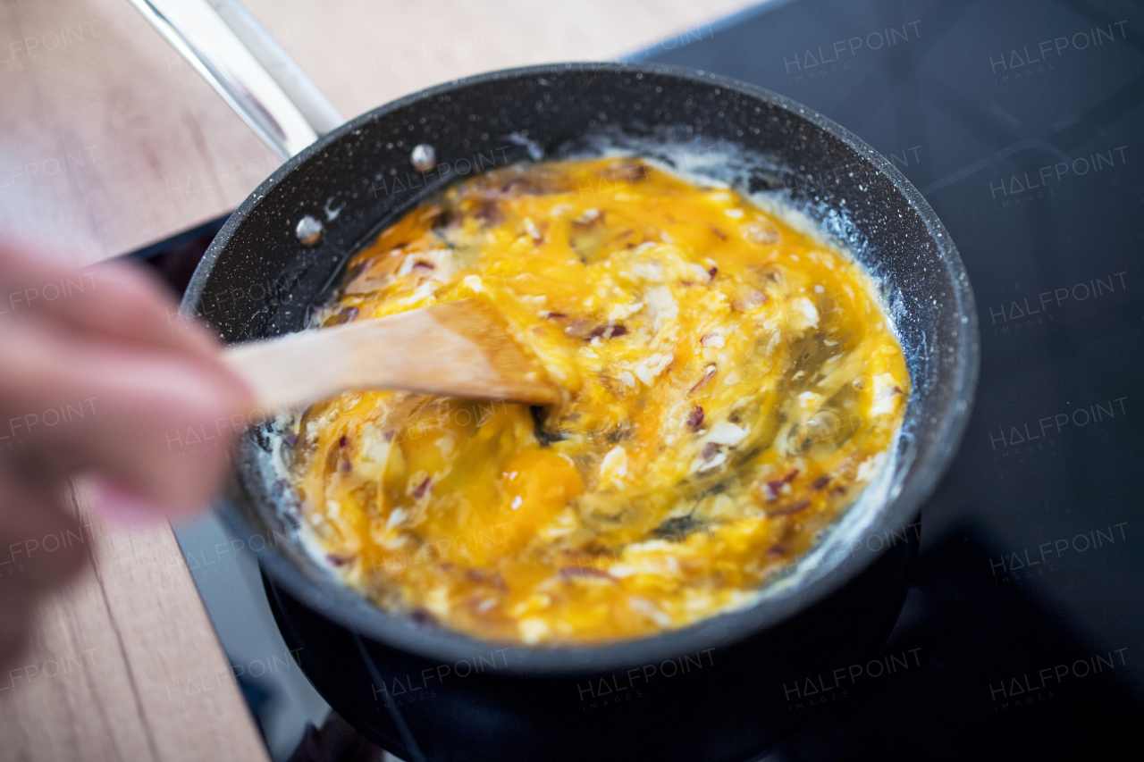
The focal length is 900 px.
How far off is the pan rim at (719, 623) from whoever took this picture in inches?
about 8.9 inches
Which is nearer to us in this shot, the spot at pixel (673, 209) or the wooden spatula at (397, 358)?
the wooden spatula at (397, 358)
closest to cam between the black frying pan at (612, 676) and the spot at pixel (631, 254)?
the black frying pan at (612, 676)
